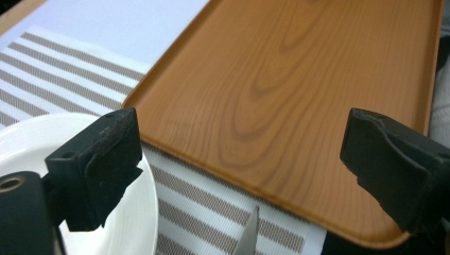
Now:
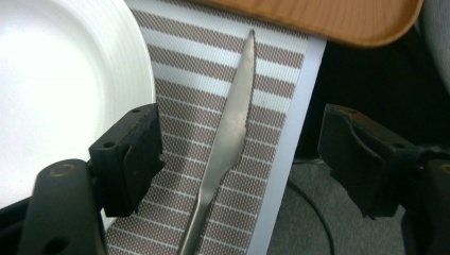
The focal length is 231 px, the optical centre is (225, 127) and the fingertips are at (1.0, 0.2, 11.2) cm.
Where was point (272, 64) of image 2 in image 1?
[272, 242]
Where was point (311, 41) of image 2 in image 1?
[311, 228]
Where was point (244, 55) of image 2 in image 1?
[247, 228]
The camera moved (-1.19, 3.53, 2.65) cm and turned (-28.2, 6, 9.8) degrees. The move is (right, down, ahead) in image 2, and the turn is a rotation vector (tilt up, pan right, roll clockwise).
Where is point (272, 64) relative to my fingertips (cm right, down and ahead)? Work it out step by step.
Same point in image 1: (272, 242)
Lens distortion: small
Corrected for the turn = (272, 242) rotated by (28.2, -6, -9.8) degrees = (251, 113)
Disparity in y = 113 - 64 = 49 px
Pixels from centre = 113 - 127 = -14 px
Depth = (focal length * move down - pixels from centre * move ahead) / disparity = (231 * 3.53 - (-14) * 2.65) / 49 = (815.43 - (-37.1)) / 49 = 852.53 / 49 = 17.4 cm
Right of the camera = (x - centre x) * depth / focal length = (272 - 225) * 17.4 / 231 = 3.5 cm
Down from the camera = (y - centre y) * depth / focal length = (64 - 127) * 17.4 / 231 = -4.7 cm
Offset = (right, down, depth) - fingertips = (3.5, -4.7, 17.4) - (1.0, 0.2, 11.2) = (2.5, -4.9, 6.2) cm
Between the fingers? no
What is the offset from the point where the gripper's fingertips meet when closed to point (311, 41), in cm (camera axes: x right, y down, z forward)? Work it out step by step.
Same point in image 1: (311, 228)
Lens distortion: small
Corrected for the turn = (311, 228) rotated by (28.2, -6, -9.8) degrees = (284, 95)
Disparity in y = 95 - 41 = 54 px
Pixels from centre = 95 - 127 = -32 px
Depth = (focal length * move down - pixels from centre * move ahead) / disparity = (231 * 3.53 - (-32) * 2.65) / 54 = (815.43 - (-84.8)) / 54 = 900.23 / 54 = 16.7 cm
Right of the camera = (x - centre x) * depth / focal length = (311 - 225) * 16.7 / 231 = 6.2 cm
Down from the camera = (y - centre y) * depth / focal length = (41 - 127) * 16.7 / 231 = -6.2 cm
Offset = (right, down, depth) - fingertips = (6.2, -6.2, 16.7) - (1.0, 0.2, 11.2) = (5.2, -6.4, 5.5) cm
Between the fingers? no
